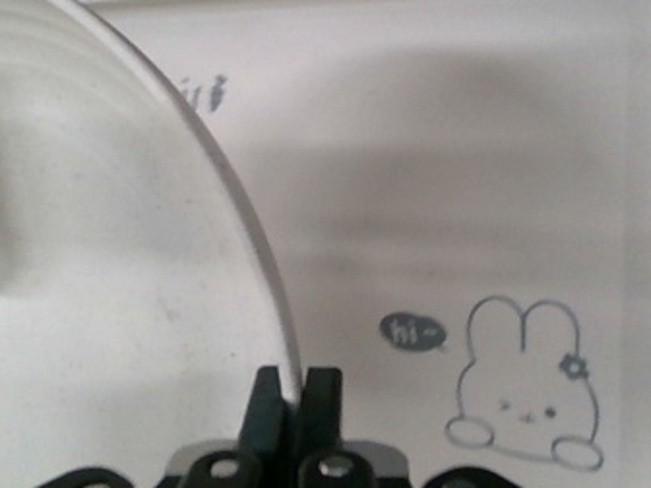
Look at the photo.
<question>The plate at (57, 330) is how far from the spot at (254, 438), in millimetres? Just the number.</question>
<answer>88</answer>
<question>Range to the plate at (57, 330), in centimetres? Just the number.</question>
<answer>20.1</answer>
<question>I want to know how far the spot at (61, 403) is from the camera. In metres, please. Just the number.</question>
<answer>0.206</answer>
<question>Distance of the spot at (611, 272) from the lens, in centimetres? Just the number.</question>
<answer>25.7</answer>
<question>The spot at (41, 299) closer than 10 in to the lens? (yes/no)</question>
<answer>Yes</answer>
